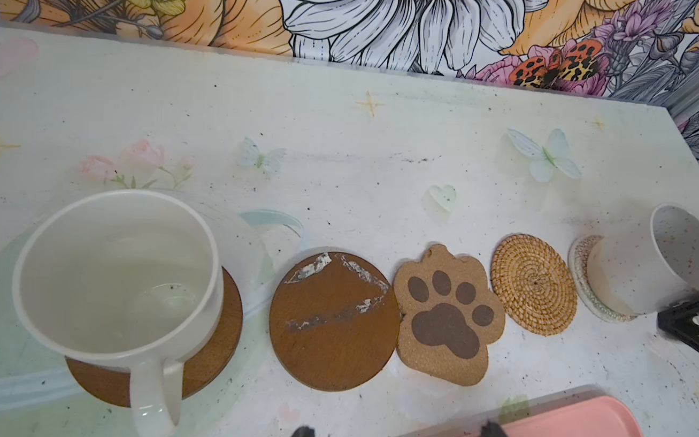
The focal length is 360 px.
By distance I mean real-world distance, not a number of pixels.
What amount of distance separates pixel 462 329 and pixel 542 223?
18.2cm

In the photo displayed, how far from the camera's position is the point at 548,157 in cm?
46.7

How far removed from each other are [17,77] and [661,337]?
0.692m

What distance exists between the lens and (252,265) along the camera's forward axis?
32.1cm

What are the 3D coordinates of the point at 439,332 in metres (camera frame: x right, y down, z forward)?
(0.082, 0.098, 0.315)

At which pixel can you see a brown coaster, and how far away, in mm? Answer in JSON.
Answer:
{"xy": [216, 361], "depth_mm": 271}

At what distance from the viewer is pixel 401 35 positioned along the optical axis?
1.517ft

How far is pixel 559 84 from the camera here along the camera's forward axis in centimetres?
56.4

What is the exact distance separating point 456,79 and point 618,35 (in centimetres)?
24.8

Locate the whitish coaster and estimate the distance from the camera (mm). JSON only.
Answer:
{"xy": [584, 280], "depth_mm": 377}

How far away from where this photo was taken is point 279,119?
400 millimetres

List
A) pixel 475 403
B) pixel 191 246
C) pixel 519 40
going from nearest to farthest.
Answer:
1. pixel 191 246
2. pixel 475 403
3. pixel 519 40

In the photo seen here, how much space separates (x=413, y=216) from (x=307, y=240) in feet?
0.373

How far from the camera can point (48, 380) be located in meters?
0.260

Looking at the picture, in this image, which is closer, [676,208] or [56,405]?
[56,405]

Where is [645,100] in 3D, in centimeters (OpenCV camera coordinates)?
(56.4, -21.1, 62.8)

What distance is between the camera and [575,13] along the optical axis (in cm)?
45.7

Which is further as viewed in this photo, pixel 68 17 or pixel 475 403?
pixel 68 17

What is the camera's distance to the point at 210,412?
10.46 inches
